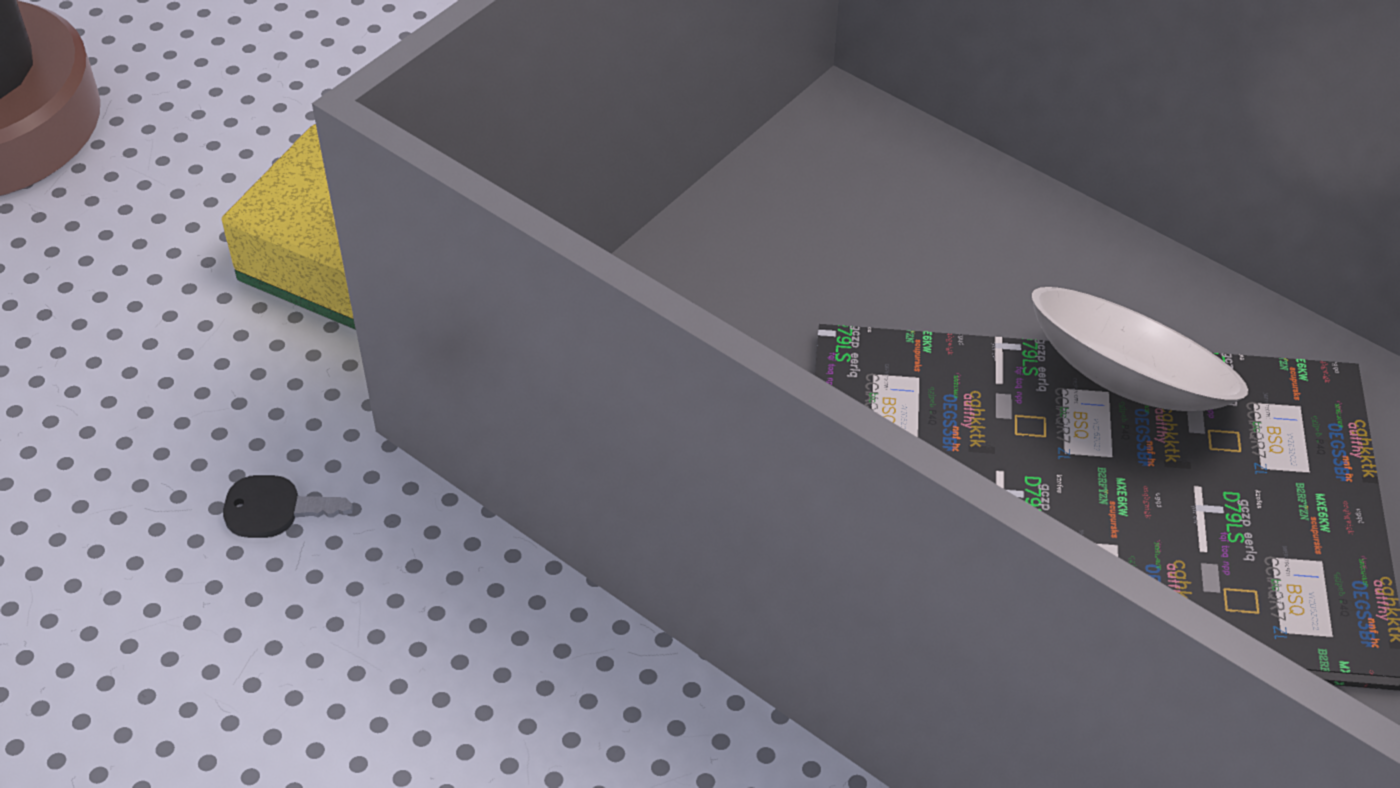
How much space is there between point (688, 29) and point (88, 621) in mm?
326

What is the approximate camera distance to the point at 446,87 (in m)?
0.664

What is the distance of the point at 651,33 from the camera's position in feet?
2.473

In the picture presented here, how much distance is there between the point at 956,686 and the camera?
23.08 inches

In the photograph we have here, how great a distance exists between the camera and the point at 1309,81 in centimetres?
72.7

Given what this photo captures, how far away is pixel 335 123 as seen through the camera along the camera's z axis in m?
0.624

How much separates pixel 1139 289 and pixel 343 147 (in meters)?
0.350

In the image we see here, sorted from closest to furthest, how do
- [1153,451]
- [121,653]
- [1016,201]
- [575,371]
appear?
1. [575,371]
2. [121,653]
3. [1153,451]
4. [1016,201]

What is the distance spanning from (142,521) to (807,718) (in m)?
0.264

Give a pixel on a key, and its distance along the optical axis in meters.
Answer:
[273,506], 0.727 meters

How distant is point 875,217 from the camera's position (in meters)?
0.831

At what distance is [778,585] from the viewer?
0.620 m

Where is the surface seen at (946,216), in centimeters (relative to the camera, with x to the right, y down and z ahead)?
(10.7, -7.7, 83.2)

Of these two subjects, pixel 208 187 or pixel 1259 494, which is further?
pixel 208 187

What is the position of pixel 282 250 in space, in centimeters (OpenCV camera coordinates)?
(-16.9, -5.8, 77.4)

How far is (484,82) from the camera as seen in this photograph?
68.0 centimetres

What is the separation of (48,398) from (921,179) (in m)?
0.380

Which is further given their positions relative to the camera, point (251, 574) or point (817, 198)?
point (817, 198)
